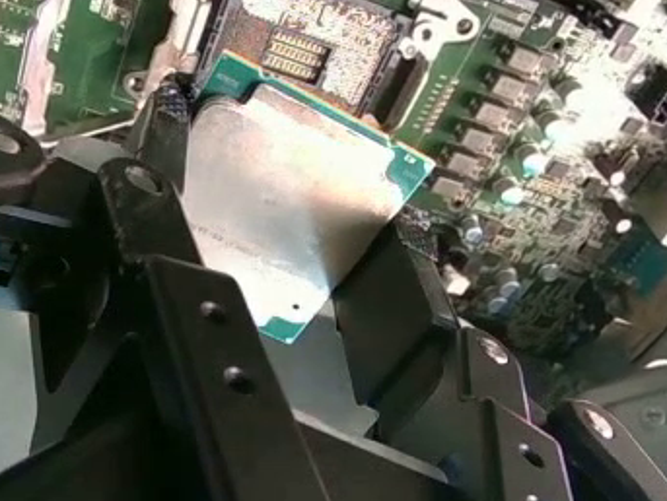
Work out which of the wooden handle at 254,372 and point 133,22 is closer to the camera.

This image doesn't seem to have a wooden handle in it.

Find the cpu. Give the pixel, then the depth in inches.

304,216, 5.8 inches

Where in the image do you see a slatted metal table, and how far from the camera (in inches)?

The camera can't see the slatted metal table from here.

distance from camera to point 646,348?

Roughly 12.1 inches.

